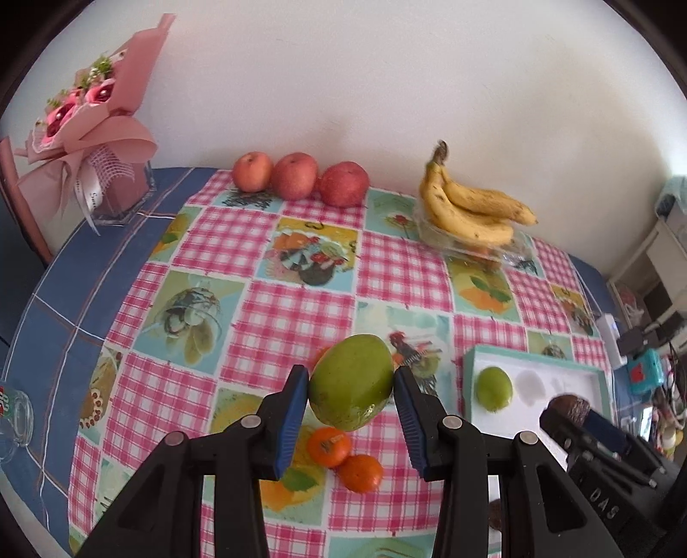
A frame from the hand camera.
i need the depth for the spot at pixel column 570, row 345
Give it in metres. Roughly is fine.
It's 0.31 metres away.
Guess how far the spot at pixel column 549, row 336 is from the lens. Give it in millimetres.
Estimated at 309 millimetres.
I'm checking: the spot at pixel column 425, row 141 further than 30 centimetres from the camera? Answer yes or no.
yes
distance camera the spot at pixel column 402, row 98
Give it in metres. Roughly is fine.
0.31 metres, roughly.
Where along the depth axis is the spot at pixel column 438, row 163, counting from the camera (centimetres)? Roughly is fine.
That's 31 centimetres.
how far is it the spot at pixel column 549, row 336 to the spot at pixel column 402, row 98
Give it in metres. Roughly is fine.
Around 0.43 metres, point to point.
